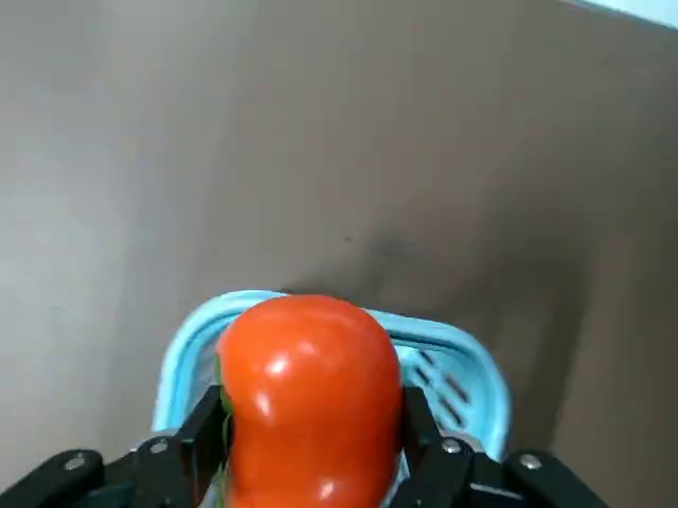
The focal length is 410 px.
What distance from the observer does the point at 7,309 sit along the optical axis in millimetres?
365

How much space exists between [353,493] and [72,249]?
0.351 meters

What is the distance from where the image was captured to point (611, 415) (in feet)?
1.329

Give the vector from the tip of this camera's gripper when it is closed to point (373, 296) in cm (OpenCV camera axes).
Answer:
(3.9, -1.6, 22.6)

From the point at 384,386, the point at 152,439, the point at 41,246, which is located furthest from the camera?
the point at 41,246

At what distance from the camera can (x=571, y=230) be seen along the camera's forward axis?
0.387 meters

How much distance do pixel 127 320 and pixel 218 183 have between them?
0.492 feet

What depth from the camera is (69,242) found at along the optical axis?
0.363 meters

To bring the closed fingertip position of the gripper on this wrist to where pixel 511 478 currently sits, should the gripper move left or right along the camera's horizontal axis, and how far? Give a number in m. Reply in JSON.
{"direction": "right", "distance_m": 0.049}

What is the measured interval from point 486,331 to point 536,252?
0.089 m

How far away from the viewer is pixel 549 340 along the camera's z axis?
0.395m

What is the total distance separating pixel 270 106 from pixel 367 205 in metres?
0.123

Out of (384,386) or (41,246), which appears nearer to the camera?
(384,386)

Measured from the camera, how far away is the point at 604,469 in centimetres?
41.0

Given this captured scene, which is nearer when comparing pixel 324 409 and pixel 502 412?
pixel 324 409

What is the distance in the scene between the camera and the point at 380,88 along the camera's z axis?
1.201 feet

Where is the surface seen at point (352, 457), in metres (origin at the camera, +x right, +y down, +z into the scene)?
(0.004, 0.061, 0.123)

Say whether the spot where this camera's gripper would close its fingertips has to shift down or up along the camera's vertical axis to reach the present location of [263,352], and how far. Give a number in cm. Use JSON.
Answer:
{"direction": "up", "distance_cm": 2.4}

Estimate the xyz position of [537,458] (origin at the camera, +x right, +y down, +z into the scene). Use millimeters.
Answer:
(47, 48, 96)

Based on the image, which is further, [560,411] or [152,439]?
[560,411]

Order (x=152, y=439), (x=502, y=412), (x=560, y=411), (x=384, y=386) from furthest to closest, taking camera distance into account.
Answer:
(x=560, y=411), (x=502, y=412), (x=384, y=386), (x=152, y=439)

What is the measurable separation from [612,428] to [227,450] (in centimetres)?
42.8

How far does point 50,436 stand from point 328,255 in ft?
1.010

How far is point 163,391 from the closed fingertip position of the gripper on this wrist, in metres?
0.117

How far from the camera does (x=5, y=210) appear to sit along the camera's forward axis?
1.175ft

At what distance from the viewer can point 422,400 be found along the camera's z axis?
5.19 inches

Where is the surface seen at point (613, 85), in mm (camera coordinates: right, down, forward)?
(253, -158, 377)
